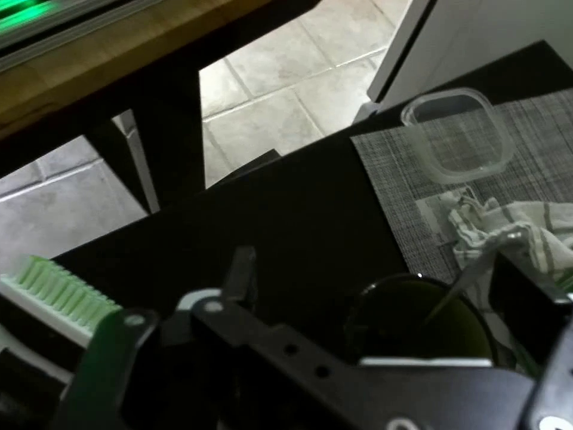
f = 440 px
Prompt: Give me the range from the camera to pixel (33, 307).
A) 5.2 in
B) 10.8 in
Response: B

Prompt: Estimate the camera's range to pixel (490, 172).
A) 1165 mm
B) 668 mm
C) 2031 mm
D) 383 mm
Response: D

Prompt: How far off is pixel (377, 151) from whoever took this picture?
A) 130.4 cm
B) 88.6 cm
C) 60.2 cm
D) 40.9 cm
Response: D

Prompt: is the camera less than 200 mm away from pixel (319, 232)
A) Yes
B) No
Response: B

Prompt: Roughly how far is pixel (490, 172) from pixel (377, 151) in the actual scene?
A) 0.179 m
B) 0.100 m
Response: B

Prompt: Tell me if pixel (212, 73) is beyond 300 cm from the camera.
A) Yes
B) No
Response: B

